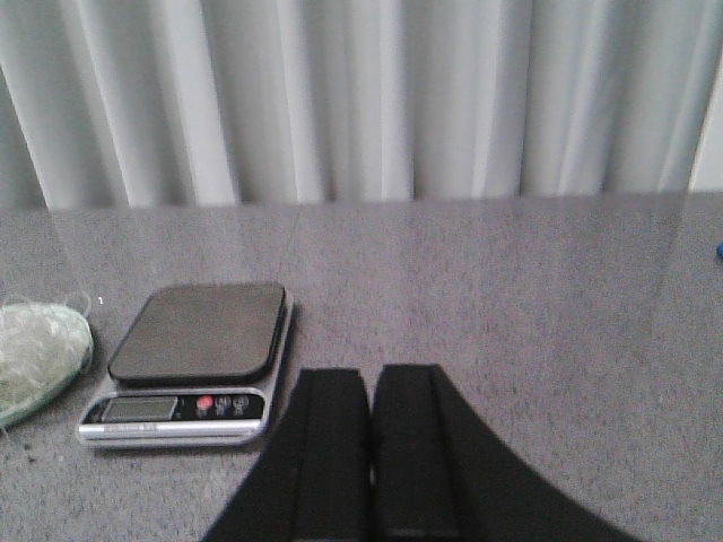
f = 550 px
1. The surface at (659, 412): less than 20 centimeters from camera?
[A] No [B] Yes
A
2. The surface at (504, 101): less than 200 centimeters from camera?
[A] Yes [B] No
A
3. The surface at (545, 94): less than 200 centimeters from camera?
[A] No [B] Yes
B
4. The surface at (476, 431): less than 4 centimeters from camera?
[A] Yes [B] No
B
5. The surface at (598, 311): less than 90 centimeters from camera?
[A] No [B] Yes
B
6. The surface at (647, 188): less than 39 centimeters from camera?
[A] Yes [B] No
B
